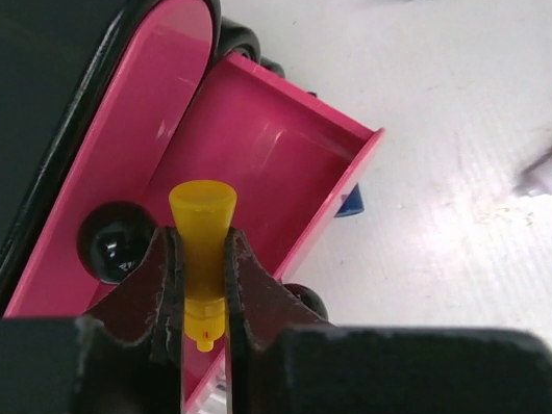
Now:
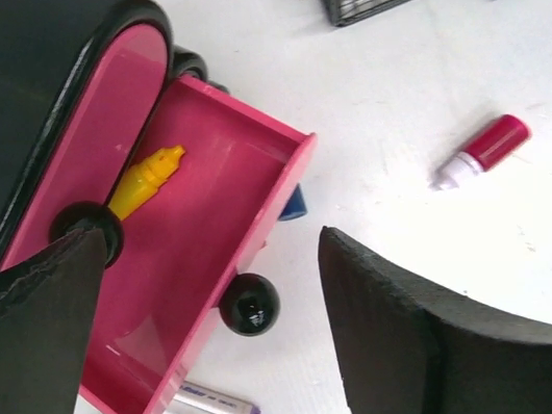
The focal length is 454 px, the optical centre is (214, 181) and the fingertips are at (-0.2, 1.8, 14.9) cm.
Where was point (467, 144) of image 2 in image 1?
out of view
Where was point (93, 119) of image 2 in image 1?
[125, 107]
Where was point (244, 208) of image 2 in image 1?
[294, 206]
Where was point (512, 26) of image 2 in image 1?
out of view
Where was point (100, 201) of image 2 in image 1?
[135, 200]
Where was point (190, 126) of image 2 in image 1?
[235, 109]
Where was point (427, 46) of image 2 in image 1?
[526, 21]
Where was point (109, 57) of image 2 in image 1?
[144, 35]
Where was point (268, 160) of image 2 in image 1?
[324, 154]
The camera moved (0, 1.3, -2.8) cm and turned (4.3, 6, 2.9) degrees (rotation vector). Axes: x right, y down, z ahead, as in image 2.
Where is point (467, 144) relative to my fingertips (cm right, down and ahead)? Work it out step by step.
Match in image 1: out of view, so can't triangulate
Depth ≈ 29.1 cm
Right of the camera ≈ 16.4 cm
Down from the camera ≈ -2.4 cm
From the fingertips = (right, down, depth) − fingertips = (16.4, -2.4, 29.1) − (-0.2, 1.8, 14.9) = (16.6, -4.2, 14.2) cm
Would the fingertips close on that exact spot? no
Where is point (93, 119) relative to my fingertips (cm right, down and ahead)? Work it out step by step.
Match in image 1: (125, 107)
Lens distortion: small
With the camera's turn undone = (125, 107) rotated by (-4.3, -6, -2.9) degrees = (73, 146)
Disparity in y = 146 − 119 = 27 px
Pixels from centre = 146 − 181 = -35 px
Depth = (focal length × move down − pixels from centre × move ahead) / disparity = (454 × 1.3 − (-35) × (-2.8)) / 27 = (590.2 − 98) / 27 = 492.2 / 27 = 18.2 cm
Right of the camera = (x − centre x) × depth / focal length = (93 − 214) × 18.2 / 454 = -4.9 cm
Down from the camera = (y − centre y) × depth / focal length = (119 − 181) × 18.2 / 454 = -2.5 cm
From the fingertips = (right, down, depth) − fingertips = (-4.9, -2.5, 18.2) − (-0.2, 1.8, 14.9) = (-4.7, -4.3, 3.3) cm
Would the fingertips close on that exact spot? no
